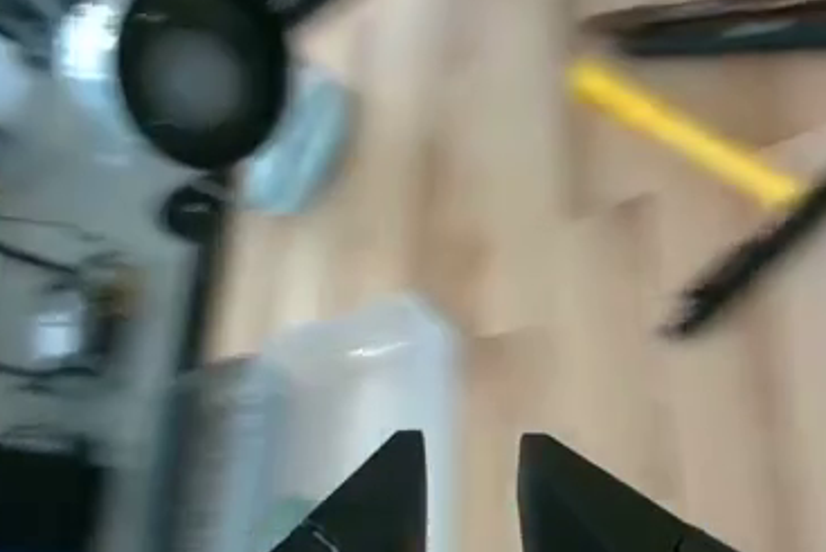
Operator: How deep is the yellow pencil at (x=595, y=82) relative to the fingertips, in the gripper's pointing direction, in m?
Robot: That'd be 0.258 meters.
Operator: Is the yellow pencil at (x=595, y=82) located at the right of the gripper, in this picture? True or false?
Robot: true
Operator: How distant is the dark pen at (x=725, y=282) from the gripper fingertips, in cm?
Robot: About 19.2 centimeters.
